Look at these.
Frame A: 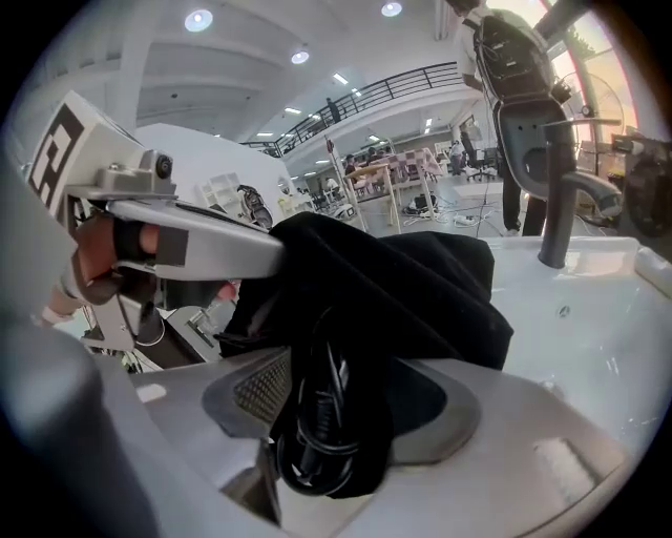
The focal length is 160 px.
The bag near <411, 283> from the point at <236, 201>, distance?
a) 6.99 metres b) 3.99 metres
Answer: b) 3.99 metres
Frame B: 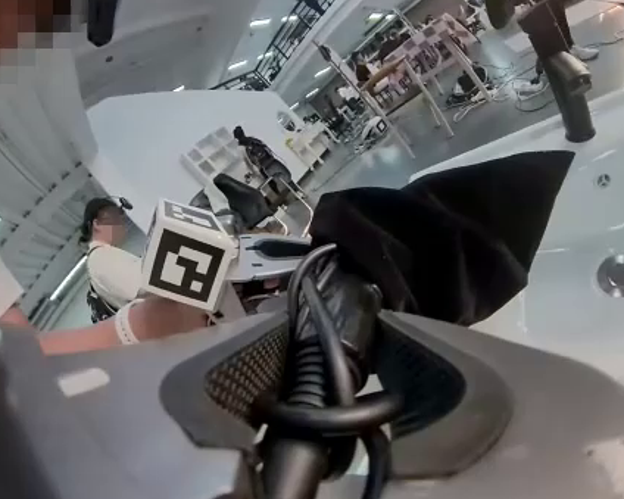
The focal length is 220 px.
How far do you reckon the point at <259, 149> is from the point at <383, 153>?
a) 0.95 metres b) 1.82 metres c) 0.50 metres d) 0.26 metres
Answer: b) 1.82 metres
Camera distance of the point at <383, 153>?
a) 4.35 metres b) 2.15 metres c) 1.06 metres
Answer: b) 2.15 metres
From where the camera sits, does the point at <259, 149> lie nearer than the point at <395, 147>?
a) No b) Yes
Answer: a) No
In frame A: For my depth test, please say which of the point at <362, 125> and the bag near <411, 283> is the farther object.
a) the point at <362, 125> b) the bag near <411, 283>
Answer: a) the point at <362, 125>
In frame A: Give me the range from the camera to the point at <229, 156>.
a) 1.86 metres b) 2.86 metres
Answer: b) 2.86 metres
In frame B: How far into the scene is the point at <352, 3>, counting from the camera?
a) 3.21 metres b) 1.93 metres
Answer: a) 3.21 metres
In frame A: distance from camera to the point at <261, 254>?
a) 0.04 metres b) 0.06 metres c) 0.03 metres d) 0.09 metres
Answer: d) 0.09 metres
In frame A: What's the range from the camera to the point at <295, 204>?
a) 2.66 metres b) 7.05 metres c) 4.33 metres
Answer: c) 4.33 metres
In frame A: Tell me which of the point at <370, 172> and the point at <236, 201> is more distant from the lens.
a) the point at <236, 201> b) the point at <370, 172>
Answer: a) the point at <236, 201>
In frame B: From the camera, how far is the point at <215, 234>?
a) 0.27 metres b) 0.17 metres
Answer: b) 0.17 metres
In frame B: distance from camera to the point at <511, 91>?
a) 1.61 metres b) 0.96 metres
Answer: b) 0.96 metres
